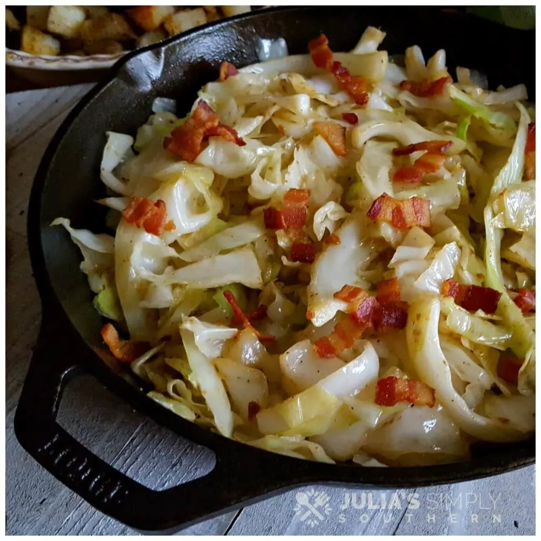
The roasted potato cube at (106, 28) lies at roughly 62.1 centimeters from the camera.
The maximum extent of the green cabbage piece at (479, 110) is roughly 4.3 centimeters.
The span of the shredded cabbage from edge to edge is 26.0 centimeters.
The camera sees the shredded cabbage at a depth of 48.3 centimeters.
